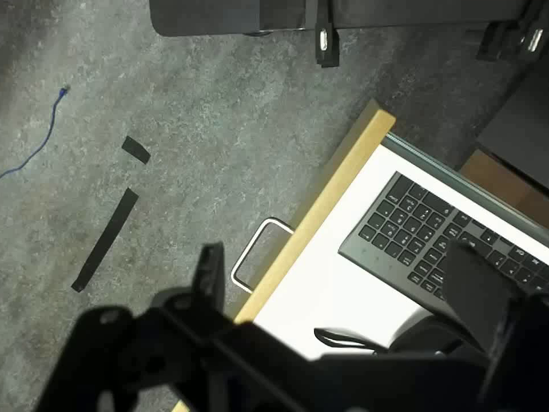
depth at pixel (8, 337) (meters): 1.7
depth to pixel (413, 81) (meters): 1.1
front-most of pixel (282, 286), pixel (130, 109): pixel (282, 286)
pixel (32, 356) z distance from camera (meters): 1.7
